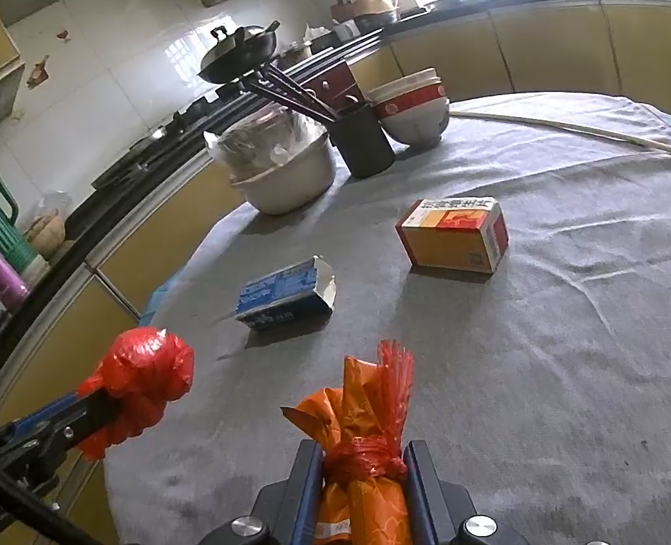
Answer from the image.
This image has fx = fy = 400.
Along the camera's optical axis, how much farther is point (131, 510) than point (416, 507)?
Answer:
Looks like 21 cm.
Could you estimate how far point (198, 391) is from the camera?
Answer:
The depth is 38 cm.
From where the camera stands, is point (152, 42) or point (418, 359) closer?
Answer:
Pretty sure it's point (418, 359).
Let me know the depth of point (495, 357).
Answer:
Somewhere near 25 cm.
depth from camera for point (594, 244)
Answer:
Its depth is about 28 cm.
